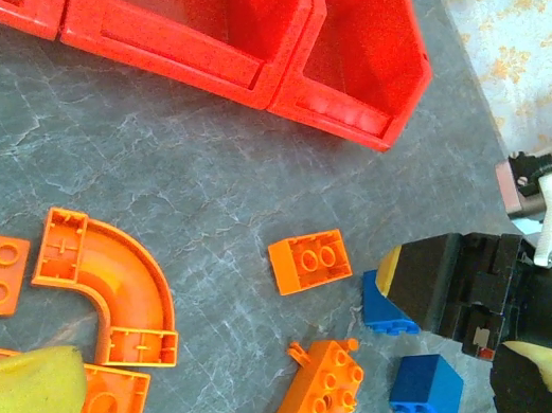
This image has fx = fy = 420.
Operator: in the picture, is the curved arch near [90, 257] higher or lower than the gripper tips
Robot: Higher.
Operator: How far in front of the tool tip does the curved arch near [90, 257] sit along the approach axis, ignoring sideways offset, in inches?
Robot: 3.5 in.
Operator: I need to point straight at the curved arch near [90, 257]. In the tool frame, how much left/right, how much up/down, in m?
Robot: Left 0.088 m, then down 0.028 m.
